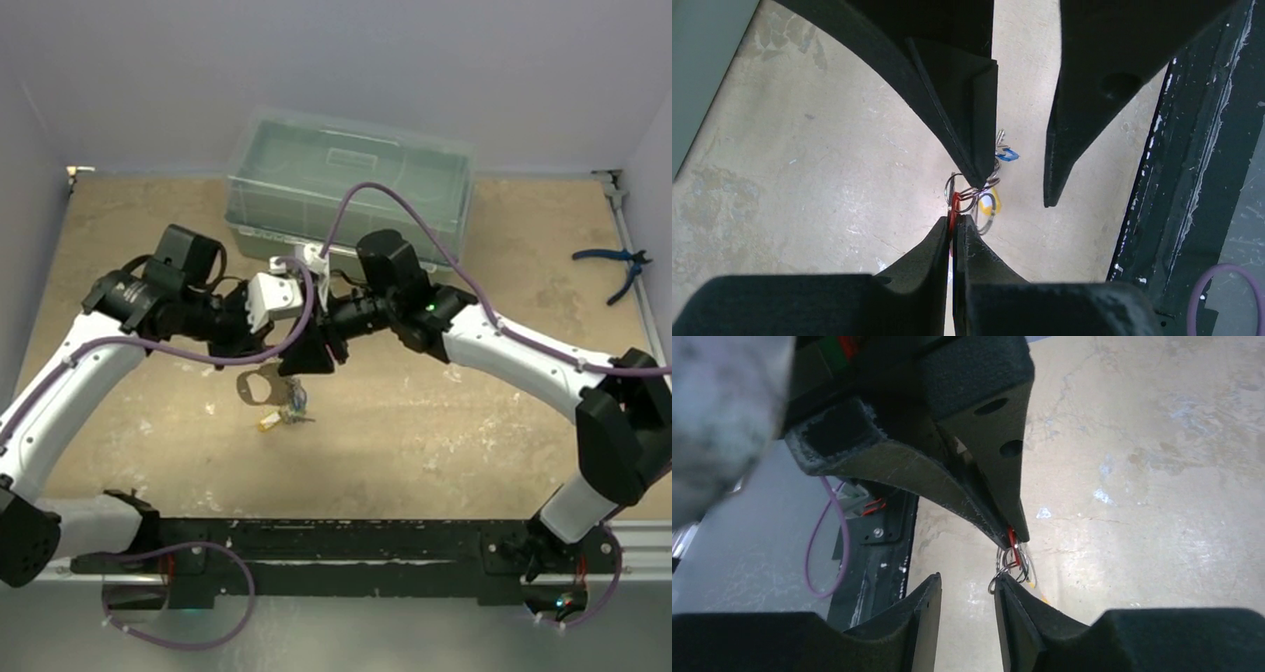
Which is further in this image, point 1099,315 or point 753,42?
point 753,42

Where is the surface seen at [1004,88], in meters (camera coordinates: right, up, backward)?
(0.034, 0.089, -0.329)

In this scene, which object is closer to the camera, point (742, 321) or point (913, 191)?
point (742, 321)

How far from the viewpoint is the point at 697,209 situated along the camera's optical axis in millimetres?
337

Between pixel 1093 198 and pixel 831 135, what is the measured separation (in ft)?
0.988

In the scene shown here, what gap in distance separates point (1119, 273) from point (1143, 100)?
0.196 m

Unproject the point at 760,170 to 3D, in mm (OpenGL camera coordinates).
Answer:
(-239, 0, -334)

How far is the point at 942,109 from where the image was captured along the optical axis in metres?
0.085

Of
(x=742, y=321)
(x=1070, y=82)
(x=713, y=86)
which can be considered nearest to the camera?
(x=742, y=321)

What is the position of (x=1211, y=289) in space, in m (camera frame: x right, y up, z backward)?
(0.273, -0.135, -0.339)

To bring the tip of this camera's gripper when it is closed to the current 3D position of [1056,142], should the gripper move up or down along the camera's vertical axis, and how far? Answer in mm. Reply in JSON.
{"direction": "up", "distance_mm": 31}

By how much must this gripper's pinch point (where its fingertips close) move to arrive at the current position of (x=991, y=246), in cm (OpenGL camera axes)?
(2.8, -6.1, -19.3)

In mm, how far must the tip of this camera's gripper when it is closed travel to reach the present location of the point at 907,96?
80

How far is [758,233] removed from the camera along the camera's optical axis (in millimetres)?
339

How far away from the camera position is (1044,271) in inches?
13.54

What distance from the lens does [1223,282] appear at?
1.110 feet

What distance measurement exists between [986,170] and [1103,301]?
10.1cm

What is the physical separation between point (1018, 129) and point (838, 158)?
0.202 m

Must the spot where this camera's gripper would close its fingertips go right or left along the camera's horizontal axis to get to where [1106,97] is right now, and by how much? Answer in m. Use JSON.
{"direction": "right", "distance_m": 0.034}

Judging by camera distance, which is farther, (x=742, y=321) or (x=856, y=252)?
(x=856, y=252)

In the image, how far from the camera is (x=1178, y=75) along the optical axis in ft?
1.072

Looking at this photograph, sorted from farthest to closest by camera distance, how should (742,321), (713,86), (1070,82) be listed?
(713,86), (1070,82), (742,321)

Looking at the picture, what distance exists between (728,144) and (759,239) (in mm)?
111

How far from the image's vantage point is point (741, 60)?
0.325 m

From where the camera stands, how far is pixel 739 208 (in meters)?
0.337

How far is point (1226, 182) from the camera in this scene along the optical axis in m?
0.330

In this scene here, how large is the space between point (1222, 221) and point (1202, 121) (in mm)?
114
